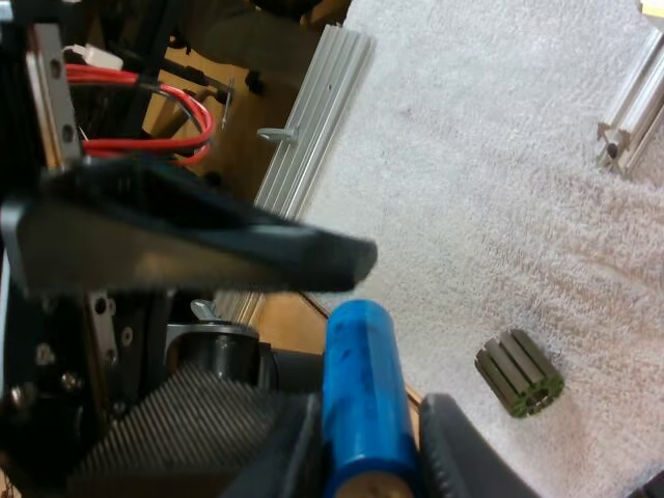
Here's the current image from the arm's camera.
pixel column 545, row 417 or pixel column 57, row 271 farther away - pixel column 545, row 417
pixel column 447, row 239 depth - 0.505 m
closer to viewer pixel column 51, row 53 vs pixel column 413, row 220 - pixel column 51, row 53
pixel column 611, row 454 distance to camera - 0.368 m
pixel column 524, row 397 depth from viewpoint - 0.385 m
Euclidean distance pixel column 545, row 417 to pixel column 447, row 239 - 0.160 m
